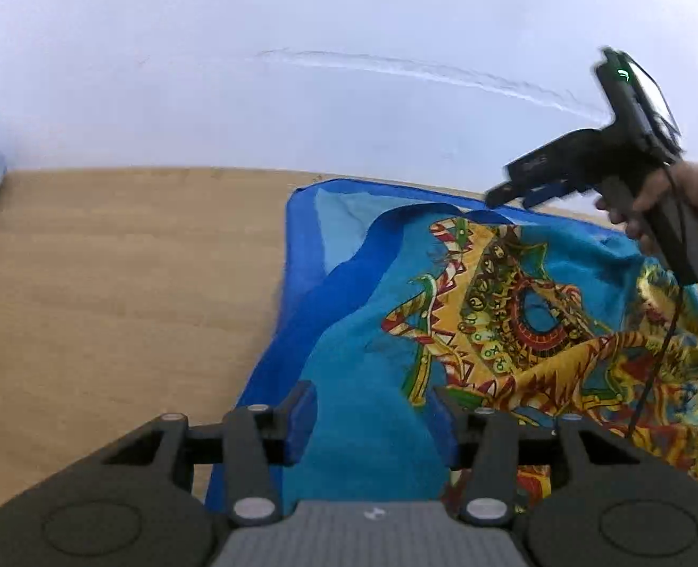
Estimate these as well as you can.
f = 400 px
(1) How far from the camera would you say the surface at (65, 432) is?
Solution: 19.4cm.
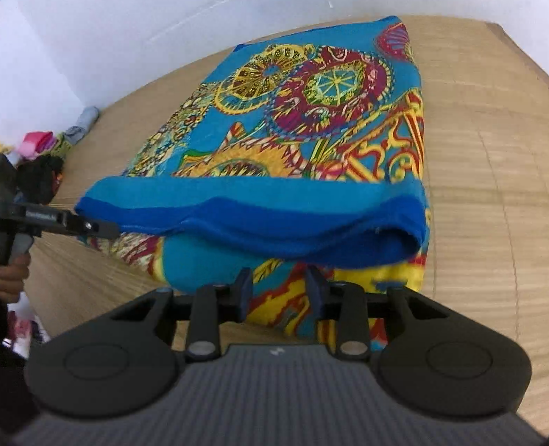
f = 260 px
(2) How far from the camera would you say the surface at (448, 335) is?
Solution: 5.8cm.
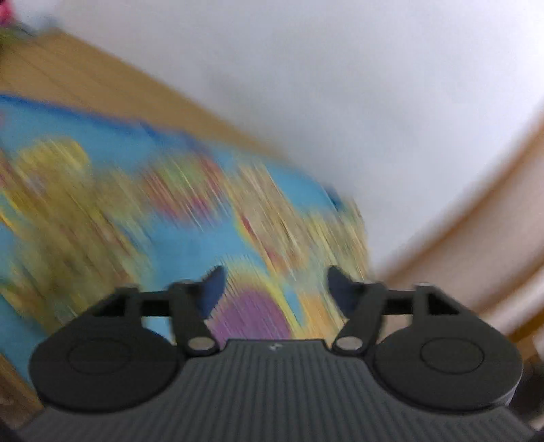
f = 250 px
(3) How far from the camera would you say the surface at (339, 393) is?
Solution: 4.5cm.
